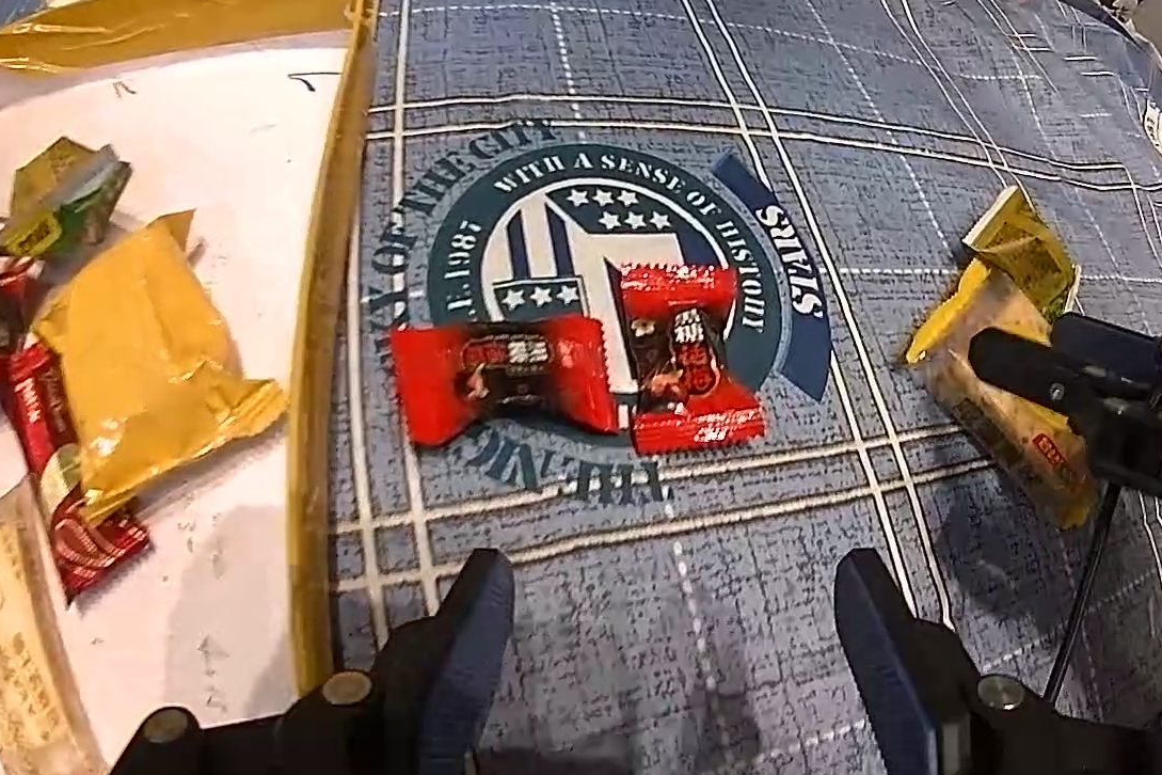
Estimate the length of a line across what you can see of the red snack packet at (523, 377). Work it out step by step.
True size ≈ 5.8 cm
Edge pixels: (397, 387), (606, 372)
Apparent size = √((606 − 397)² + (387 − 372)²) = 210 px
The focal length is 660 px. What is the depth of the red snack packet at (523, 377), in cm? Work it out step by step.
Distance = focal length × true size / apparent size = 660 × 5.8 / 210 = 18.2 cm
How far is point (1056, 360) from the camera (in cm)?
17.2
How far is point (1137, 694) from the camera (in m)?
0.202
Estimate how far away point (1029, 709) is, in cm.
6.6
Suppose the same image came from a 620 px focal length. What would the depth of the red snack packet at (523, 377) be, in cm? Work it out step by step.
Distance = focal length × true size / apparent size = 620 × 5.8 / 210 = 17.1 cm
